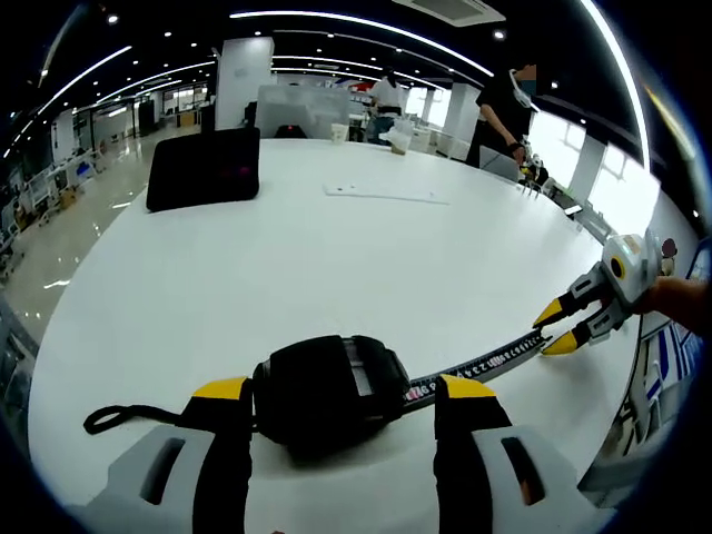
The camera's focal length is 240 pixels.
Relative to the camera, the surface at 378,190 sits at a depth of 493 millimeters.
From the lens, the surface at 468,201 is about 577 millimeters away.
Between the surface at 207,443 and the surface at 183,355, the lens is nearest to the surface at 207,443.
From the viewpoint of this photo, the surface at 520,298 is 289 millimeters away.
Taking depth into account, the surface at 520,298 and the surface at 468,201 are 379 millimeters apart.
The vector from the surface at 500,294 to the surface at 378,190 has a length of 331 millimeters.
